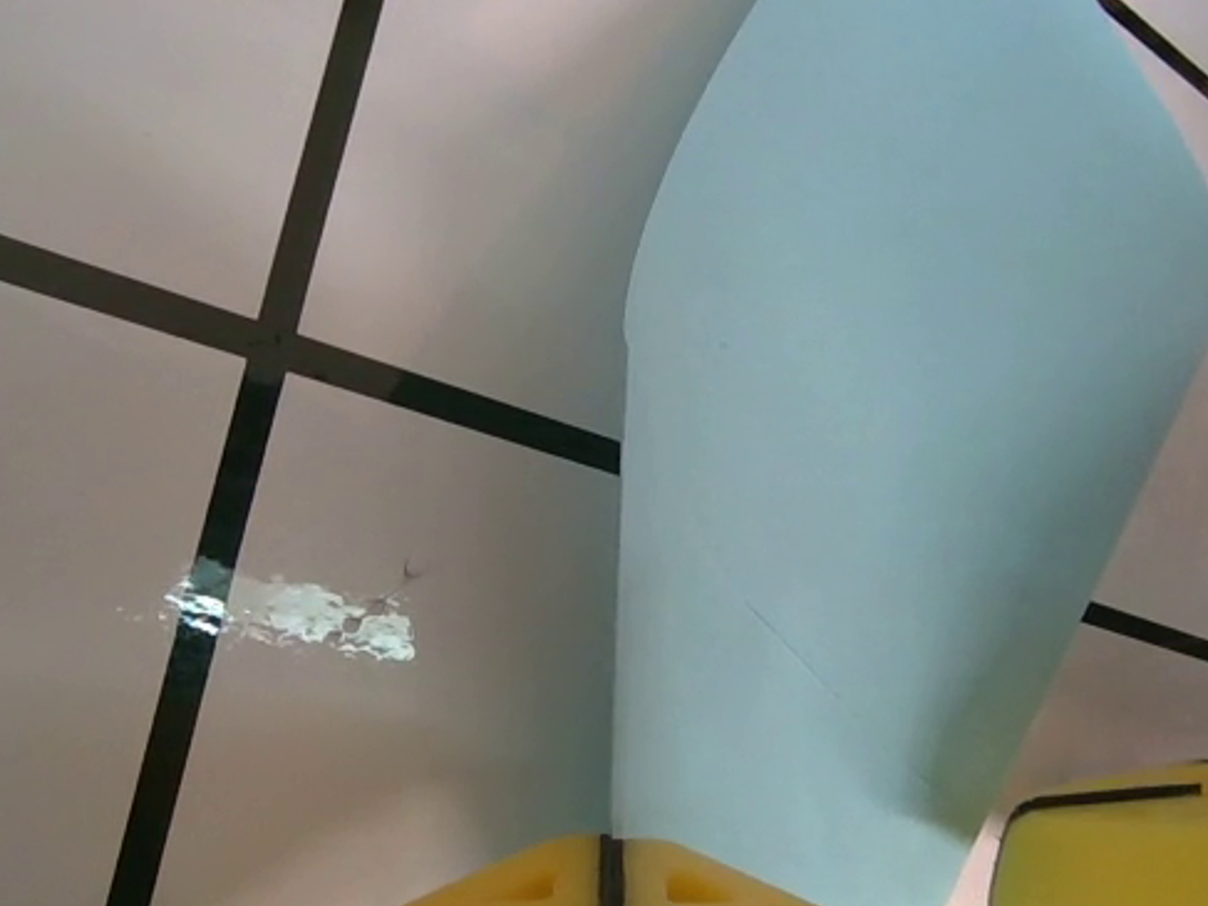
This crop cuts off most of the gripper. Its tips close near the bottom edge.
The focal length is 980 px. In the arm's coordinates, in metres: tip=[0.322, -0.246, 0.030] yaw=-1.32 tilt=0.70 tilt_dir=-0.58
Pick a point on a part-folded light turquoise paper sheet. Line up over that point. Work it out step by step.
Part-folded light turquoise paper sheet: at (931, 284)
Spot straight below the gripper: (507, 825)
Gap right in the picture ~ 0.064 m
Gap up in the picture ~ 0.069 m
Picture right, in the arm's axes = (cos(yaw), sin(yaw)) = (cos(-1.32), sin(-1.32)) = (0.248, -0.969)
Picture up, in the arm's axes = (-sin(yaw), cos(yaw)) = (0.969, 0.248)
Move = gap right * picture right + gap up * picture up = 0.064 * (0.248, -0.969) + 0.069 * (0.969, 0.248) = (0.083, -0.045) m
Goal = tip + move = (0.322, -0.246) + (0.083, -0.045) = (0.405, -0.291) m
Length of the move = sqrt(0.083**2 + (-0.045)**2) = 0.094 m
Lined up before the move (within 0.02 m)? 0.094 >= 0.02, so no
